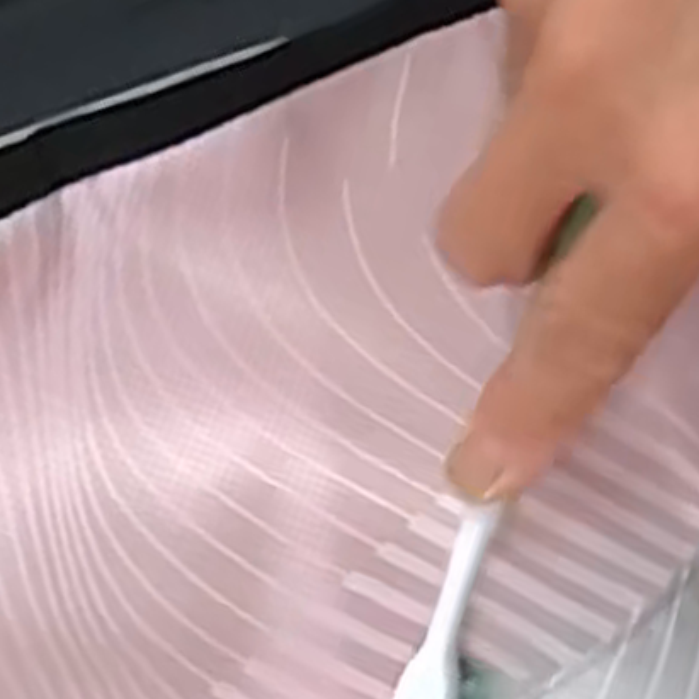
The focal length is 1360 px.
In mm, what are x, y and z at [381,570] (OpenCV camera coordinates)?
(7, 44, 274)

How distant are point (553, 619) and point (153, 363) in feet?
0.31

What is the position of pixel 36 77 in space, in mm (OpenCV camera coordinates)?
(-87, -76, 386)

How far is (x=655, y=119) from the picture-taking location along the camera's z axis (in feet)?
0.65

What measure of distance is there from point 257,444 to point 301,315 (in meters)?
0.03

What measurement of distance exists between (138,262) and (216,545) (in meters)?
0.06

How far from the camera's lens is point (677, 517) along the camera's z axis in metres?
0.28

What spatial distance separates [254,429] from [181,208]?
4.6 cm

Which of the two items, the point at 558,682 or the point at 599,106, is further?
the point at 558,682

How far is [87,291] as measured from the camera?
27.5cm

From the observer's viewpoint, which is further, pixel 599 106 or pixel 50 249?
pixel 50 249

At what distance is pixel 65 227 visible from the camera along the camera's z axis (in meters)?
0.27

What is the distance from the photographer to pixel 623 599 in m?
0.27

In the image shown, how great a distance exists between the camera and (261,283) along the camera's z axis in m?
0.28

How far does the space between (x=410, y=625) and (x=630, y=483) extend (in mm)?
54

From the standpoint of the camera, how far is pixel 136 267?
0.28 metres

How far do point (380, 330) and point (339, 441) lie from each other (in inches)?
0.93

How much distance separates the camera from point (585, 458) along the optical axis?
282mm

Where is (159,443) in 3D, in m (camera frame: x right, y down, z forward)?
(-0.037, 0.018, 0.274)

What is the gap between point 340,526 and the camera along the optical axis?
272mm

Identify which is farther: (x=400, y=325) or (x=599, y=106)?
(x=400, y=325)
